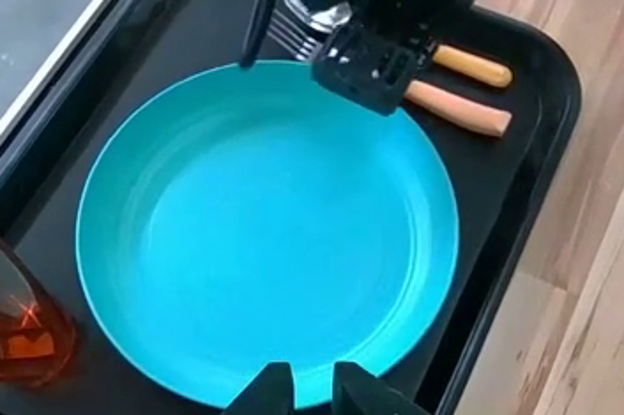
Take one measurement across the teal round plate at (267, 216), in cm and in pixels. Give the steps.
Physical size ≈ 25.4 cm
Opposite edges: (95, 162), (433, 319)
Size in the image = √((433 − 95)² + (319 − 162)²) = 373 px
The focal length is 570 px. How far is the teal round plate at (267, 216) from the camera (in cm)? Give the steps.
Depth = focal length × physical size ÷ size in the image = 570 × 25.4 ÷ 373 = 38.8 cm
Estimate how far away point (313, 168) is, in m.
0.42
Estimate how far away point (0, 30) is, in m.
1.62
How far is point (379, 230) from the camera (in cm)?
40.5
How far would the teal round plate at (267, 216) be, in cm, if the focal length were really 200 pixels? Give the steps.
Depth = focal length × physical size ÷ size in the image = 200 × 25.4 ÷ 373 = 13.6 cm
